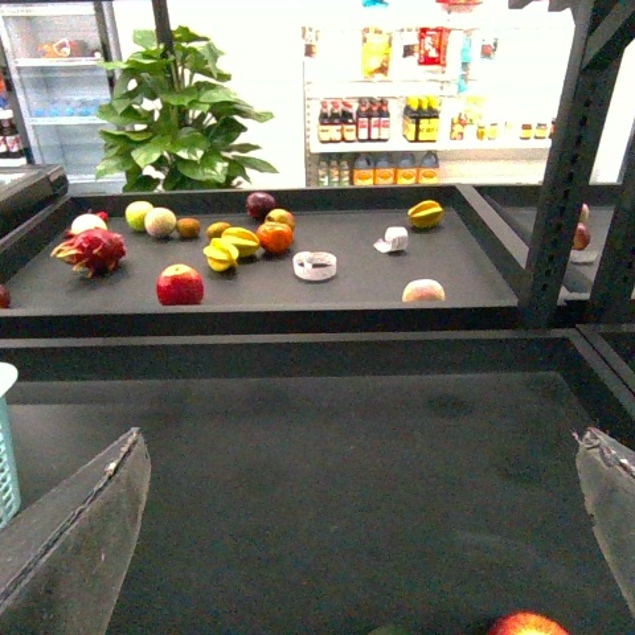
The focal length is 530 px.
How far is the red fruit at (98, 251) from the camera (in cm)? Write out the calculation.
Real span ≈ 13.7 cm
Edges: (64, 260), (123, 245)
Span in the image = √((123 - 64)² + (260 - 245)²) = 61 px
Distance from the camera = focal length · real span / span in the image = 530 · 13.7 / 61 = 119.0 cm
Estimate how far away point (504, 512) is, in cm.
62.9
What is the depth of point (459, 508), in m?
0.637
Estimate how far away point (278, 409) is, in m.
0.802
